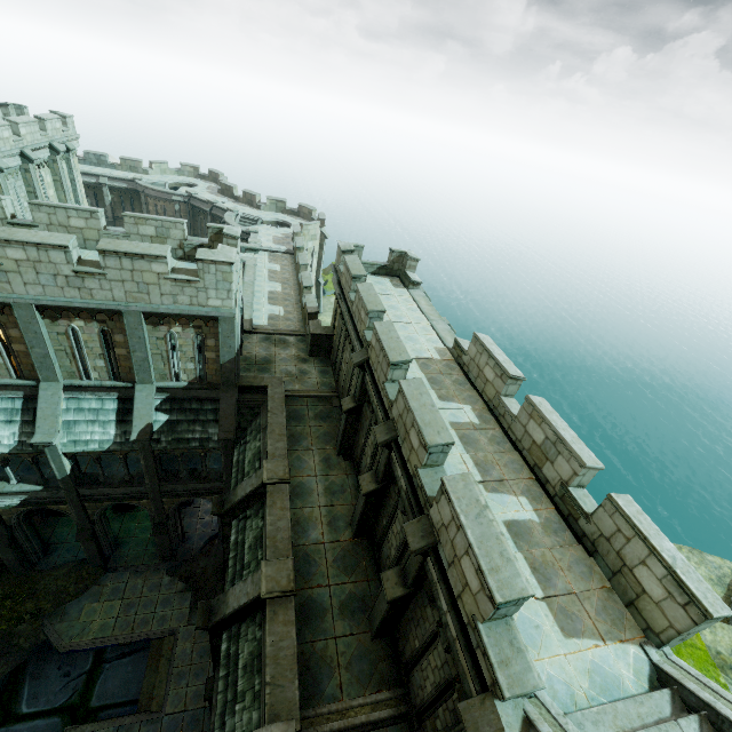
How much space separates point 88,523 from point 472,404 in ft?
60.1

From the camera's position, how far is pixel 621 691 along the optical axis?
586 centimetres

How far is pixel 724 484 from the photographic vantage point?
5353 centimetres

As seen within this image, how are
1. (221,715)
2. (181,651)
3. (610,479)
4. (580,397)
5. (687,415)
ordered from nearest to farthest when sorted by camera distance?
(221,715)
(181,651)
(610,479)
(580,397)
(687,415)

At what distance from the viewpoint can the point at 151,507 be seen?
56.9ft

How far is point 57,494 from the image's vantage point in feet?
52.4

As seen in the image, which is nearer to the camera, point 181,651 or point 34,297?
point 34,297

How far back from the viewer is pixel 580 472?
8.15m

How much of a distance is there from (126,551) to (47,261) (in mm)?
15816

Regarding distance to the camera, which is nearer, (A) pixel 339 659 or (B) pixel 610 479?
(A) pixel 339 659

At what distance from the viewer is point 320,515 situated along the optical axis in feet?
41.0

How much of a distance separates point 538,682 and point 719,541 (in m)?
64.6

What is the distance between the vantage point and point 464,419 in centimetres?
1073

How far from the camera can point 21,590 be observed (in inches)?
685

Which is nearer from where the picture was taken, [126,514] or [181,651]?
[181,651]

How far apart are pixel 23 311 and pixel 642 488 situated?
68.6 meters

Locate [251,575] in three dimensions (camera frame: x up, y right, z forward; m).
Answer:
(-5.86, -3.21, 10.21)

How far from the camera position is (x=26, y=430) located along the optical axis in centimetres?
1416

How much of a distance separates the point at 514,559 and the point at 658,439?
231 ft

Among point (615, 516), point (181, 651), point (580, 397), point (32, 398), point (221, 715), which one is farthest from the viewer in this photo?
point (580, 397)

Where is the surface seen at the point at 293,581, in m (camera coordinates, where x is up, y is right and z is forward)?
(-5.79, -1.95, 9.83)

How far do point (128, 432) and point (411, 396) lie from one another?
12.7 metres

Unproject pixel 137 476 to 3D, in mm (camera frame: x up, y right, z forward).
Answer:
(-5028, -10394, 16672)
